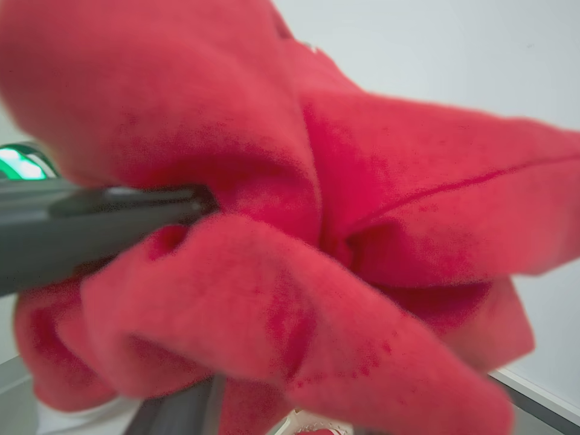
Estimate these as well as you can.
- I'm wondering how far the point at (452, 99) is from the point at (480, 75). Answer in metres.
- Straight line: 0.05 m.
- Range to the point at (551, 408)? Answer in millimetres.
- 488 mm from the camera.
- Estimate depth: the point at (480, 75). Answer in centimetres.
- The point at (480, 75) sits about 44 cm away.
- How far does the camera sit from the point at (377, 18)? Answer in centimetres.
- It's 53 cm away.
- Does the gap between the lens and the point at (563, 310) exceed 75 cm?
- No.
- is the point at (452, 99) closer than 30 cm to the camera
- No.
